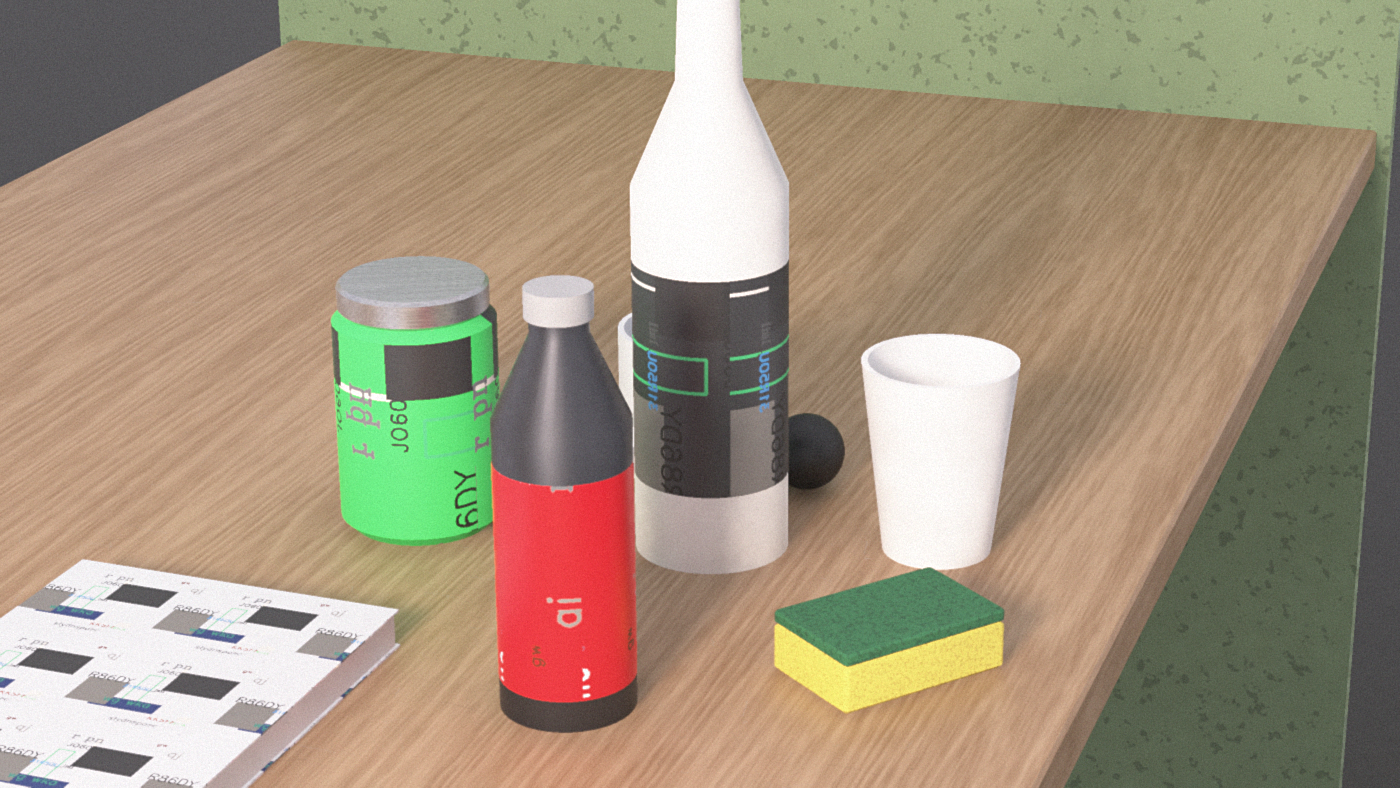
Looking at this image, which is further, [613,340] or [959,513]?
[613,340]

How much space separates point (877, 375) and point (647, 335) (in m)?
0.112

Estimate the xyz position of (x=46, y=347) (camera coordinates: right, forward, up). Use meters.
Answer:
(-0.388, 1.734, 0.028)

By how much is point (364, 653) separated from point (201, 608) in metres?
0.085

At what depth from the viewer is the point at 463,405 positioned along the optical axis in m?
1.434

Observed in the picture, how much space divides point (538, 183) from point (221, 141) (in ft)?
0.867

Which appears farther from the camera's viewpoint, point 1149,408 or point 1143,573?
point 1149,408

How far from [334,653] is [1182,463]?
1.621ft

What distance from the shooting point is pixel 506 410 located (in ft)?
4.042

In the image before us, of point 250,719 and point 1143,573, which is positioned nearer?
point 250,719

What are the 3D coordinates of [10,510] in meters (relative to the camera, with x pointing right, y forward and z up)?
(-0.355, 1.503, -0.060)

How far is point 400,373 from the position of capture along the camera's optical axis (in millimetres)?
1418

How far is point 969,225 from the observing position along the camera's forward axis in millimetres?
1943

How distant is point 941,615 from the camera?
1308 millimetres

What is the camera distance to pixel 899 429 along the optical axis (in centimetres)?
139.8

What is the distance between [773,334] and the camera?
4.573 feet

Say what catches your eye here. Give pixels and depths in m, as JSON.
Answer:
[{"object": "cup", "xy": [938, 444], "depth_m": 1.394}, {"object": "ball", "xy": [813, 451], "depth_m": 1.498}]

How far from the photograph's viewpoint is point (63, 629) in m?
1.326
